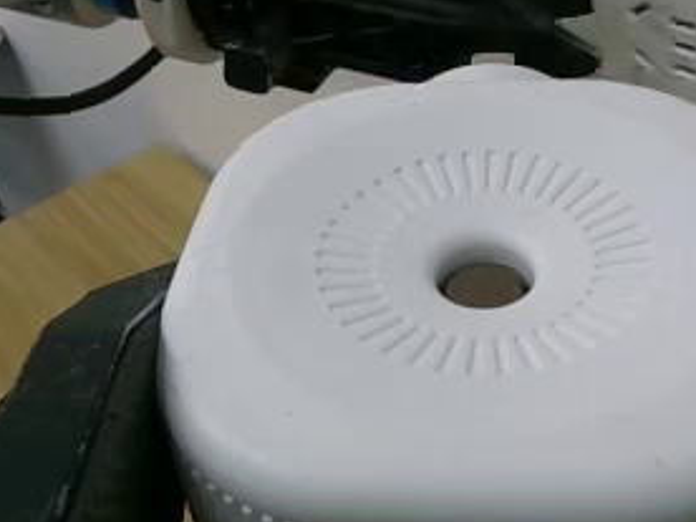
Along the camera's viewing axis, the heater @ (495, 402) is 3 in out.
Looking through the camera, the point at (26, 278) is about 27 in away.
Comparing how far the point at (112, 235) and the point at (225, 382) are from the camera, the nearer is the point at (225, 382).
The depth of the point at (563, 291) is 3 in.
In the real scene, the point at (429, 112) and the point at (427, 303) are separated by 1 in, point to point.
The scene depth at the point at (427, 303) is 3 in.
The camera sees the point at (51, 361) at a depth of 3 in.
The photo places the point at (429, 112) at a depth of 4 in.
